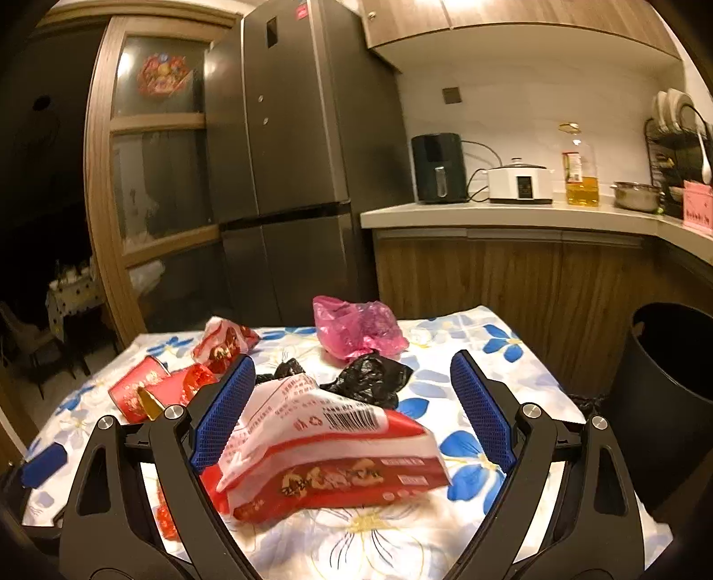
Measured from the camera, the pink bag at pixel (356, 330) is 325 mm away.
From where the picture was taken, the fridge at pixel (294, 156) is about 791 mm away.
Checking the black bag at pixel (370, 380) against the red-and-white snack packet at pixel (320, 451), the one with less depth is the red-and-white snack packet.
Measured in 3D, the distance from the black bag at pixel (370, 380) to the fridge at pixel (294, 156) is 802 mm.
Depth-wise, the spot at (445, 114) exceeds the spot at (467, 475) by 916 mm.
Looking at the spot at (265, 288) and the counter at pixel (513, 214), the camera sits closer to the counter at pixel (513, 214).
